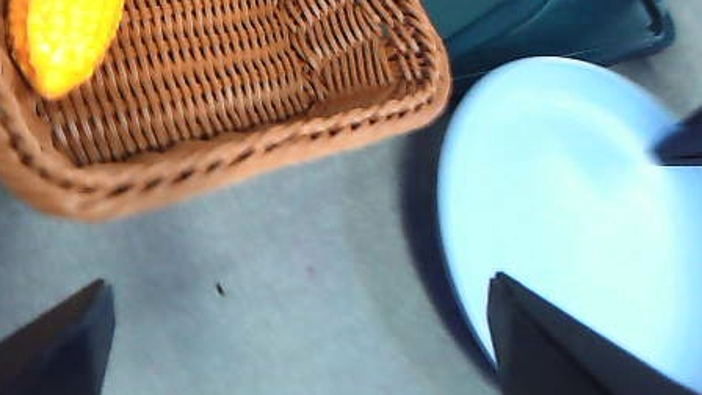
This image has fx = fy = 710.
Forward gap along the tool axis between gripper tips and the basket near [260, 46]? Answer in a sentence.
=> Along where the gripper points, the separation between its tips and the basket near [260, 46] is 23.6 cm.
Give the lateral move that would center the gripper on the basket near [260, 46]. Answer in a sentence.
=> With respect to the gripper tips, the lateral displacement of the basket near [260, 46] is 2.2 cm to the left.
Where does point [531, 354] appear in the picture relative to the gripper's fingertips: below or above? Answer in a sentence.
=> In the picture, point [531, 354] is below the gripper's fingertips.
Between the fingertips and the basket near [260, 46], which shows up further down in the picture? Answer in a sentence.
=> In the picture, the fingertips appear further down.
